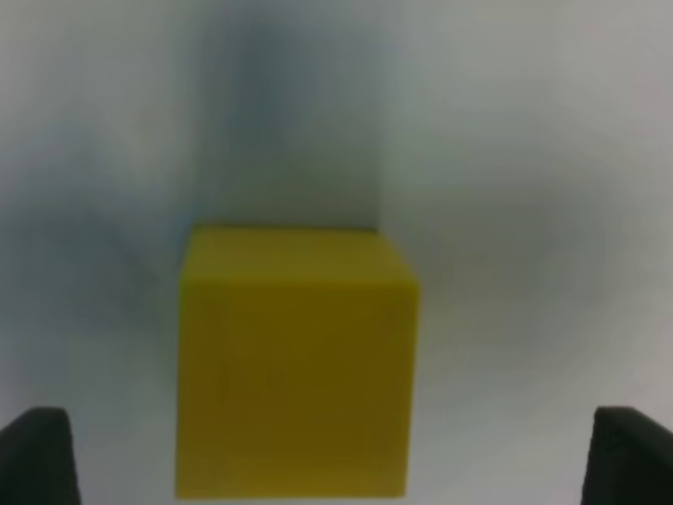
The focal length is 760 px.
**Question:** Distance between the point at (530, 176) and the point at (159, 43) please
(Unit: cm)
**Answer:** approximately 8.5 cm

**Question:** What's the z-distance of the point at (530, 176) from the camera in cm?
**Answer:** approximately 17.1 cm

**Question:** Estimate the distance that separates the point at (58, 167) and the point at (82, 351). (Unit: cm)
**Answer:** approximately 4.1 cm

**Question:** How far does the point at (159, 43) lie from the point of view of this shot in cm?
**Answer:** approximately 15.6 cm

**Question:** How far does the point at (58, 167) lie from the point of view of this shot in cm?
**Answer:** approximately 15.9 cm

